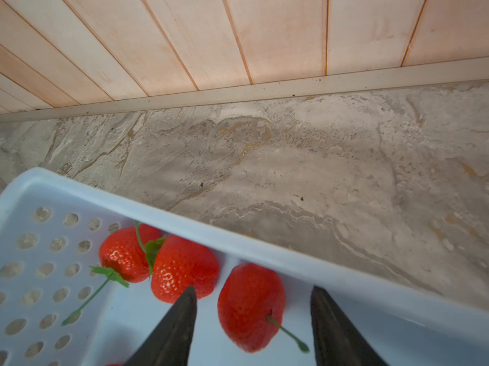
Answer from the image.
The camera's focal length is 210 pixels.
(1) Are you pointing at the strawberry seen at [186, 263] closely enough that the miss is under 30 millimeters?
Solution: no
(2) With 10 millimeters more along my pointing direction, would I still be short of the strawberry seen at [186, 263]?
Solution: yes
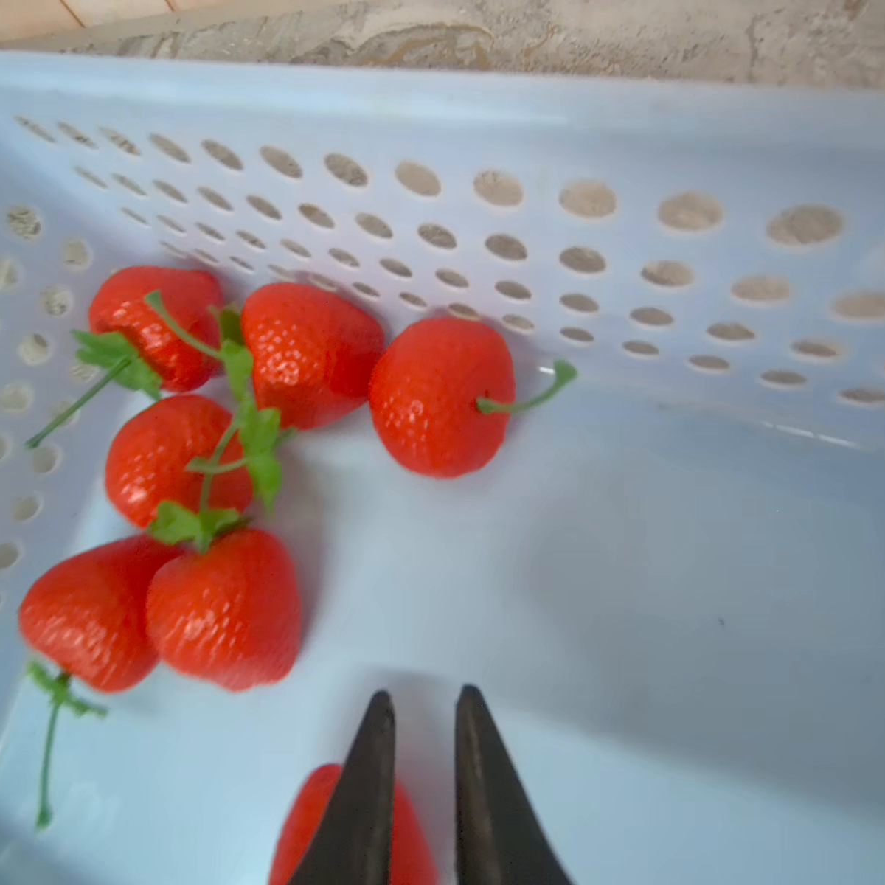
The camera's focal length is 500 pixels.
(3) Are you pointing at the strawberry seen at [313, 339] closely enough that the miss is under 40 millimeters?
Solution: no
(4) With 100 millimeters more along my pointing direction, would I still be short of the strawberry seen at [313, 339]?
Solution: no
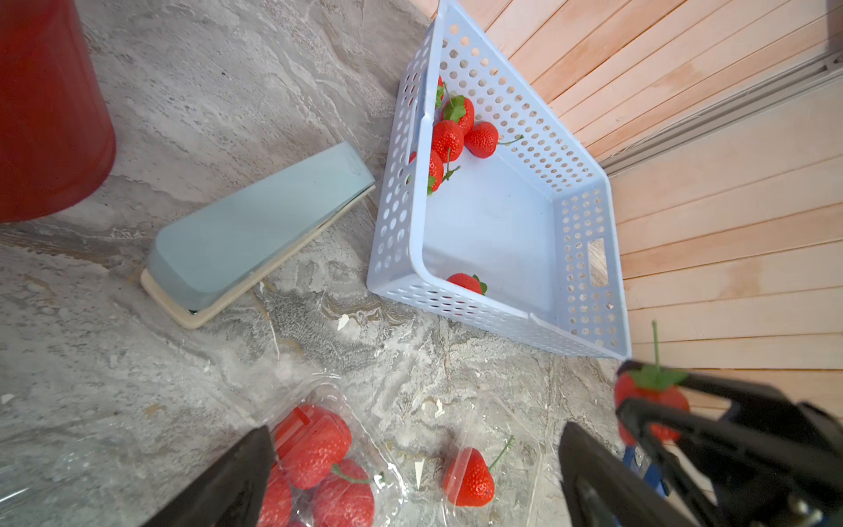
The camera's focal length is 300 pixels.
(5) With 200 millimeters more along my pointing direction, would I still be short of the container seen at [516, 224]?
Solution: yes
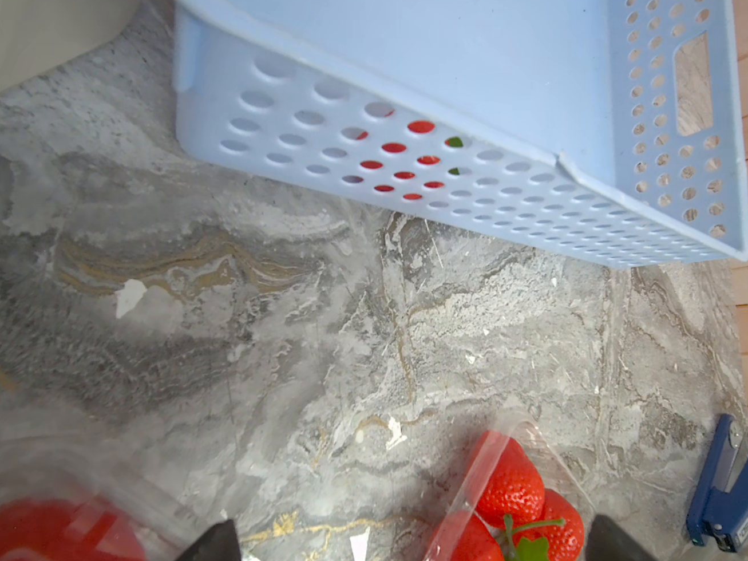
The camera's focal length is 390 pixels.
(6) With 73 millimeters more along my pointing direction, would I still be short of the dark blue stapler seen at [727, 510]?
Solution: yes
